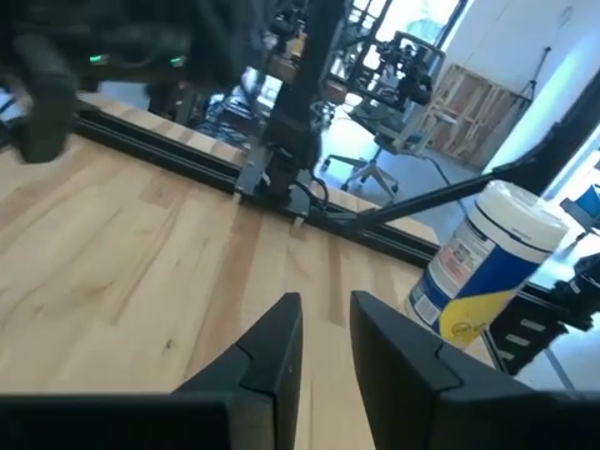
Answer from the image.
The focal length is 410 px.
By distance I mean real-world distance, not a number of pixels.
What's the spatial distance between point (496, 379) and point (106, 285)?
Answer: 41 cm
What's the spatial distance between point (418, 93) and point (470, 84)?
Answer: 322 cm
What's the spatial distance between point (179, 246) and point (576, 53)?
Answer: 519 cm
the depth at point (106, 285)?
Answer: 40 cm
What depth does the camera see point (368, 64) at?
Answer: 219 cm
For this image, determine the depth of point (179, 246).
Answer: 50 cm
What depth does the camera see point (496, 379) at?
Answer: 6 cm
